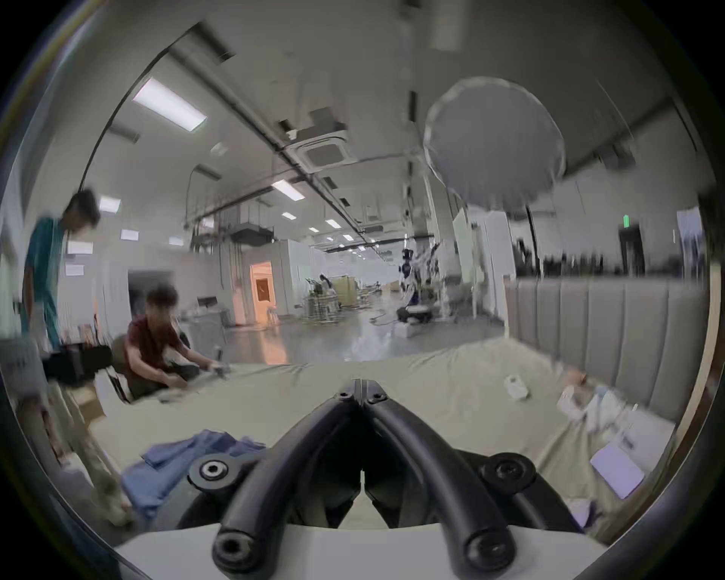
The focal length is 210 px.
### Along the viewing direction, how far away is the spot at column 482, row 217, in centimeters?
311.0 centimeters

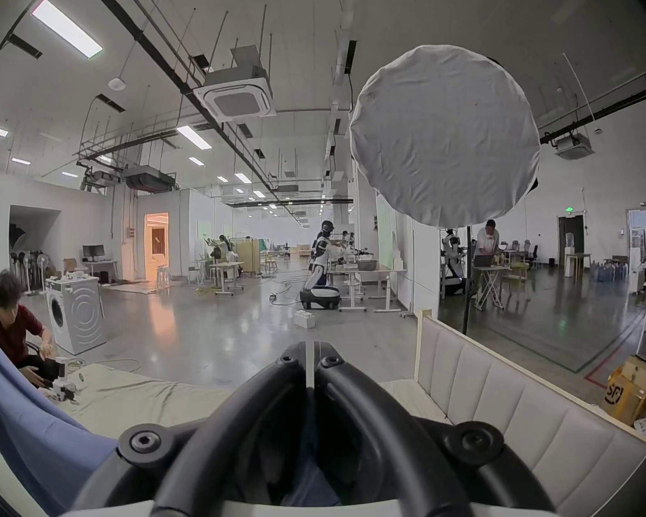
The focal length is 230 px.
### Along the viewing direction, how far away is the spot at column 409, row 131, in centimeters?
81.4 centimeters

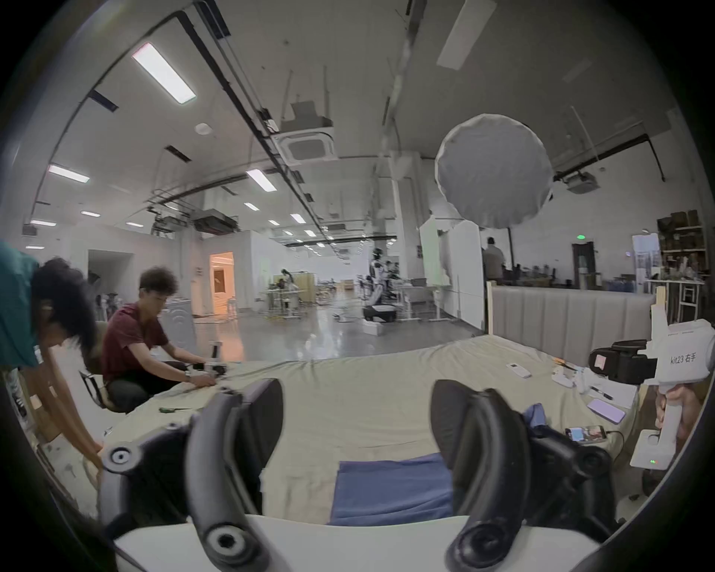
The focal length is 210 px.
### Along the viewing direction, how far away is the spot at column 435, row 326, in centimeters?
358.3 centimeters

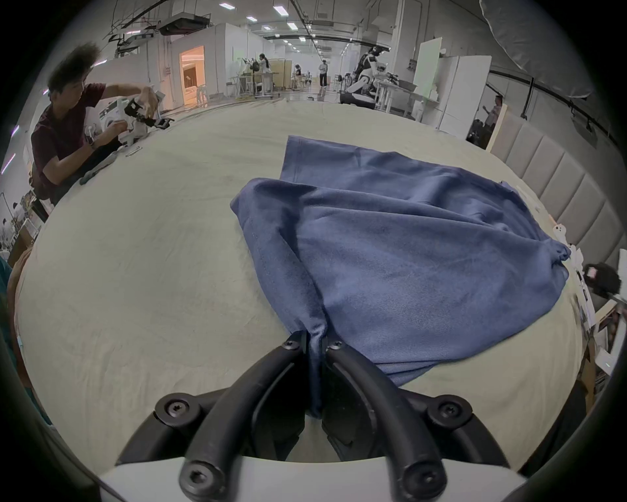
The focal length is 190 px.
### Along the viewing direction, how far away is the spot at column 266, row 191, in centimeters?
18.2 centimeters

